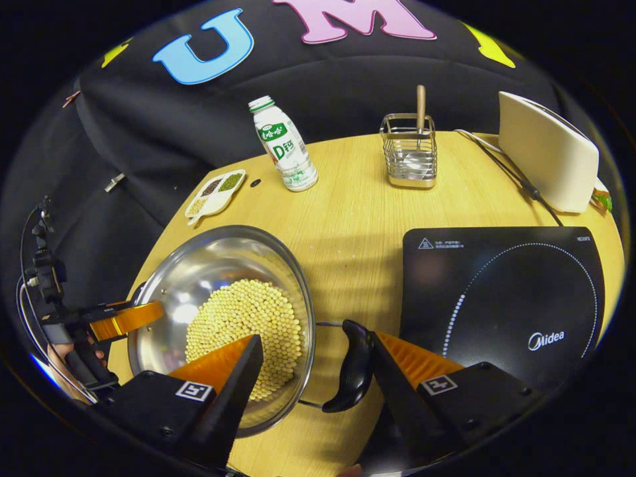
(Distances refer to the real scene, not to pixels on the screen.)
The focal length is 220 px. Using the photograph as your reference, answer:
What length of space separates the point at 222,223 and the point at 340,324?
1.121 feet

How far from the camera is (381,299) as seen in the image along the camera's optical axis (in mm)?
212

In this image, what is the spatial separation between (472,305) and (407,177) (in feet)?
0.750

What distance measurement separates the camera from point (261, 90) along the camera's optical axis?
457mm

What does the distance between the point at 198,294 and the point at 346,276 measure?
0.206 meters

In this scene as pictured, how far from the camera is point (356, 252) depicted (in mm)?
265

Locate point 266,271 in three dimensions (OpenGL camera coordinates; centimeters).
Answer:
(-5.9, -4.3, -23.8)

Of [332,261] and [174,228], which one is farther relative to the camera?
[174,228]

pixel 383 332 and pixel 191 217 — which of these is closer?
pixel 383 332

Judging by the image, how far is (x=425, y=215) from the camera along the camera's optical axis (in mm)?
265

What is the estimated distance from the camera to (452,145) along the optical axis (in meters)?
0.358

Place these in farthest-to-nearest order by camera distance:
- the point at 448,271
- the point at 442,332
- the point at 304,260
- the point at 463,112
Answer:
the point at 463,112, the point at 304,260, the point at 448,271, the point at 442,332

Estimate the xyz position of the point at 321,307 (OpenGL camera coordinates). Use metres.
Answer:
(0.004, -0.088, -0.229)

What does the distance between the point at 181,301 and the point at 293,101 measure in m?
0.626

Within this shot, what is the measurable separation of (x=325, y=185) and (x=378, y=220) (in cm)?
14.4

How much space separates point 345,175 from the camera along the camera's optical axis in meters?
0.383

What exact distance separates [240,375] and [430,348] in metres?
0.128

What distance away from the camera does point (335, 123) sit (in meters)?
0.567

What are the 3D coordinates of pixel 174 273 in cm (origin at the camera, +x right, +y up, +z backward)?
(-20.2, -5.6, -25.1)

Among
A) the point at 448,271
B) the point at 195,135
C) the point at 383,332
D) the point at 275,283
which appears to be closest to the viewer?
the point at 448,271

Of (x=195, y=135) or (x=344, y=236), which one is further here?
(x=195, y=135)

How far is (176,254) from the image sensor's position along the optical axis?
249mm

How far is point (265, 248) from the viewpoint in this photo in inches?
8.65
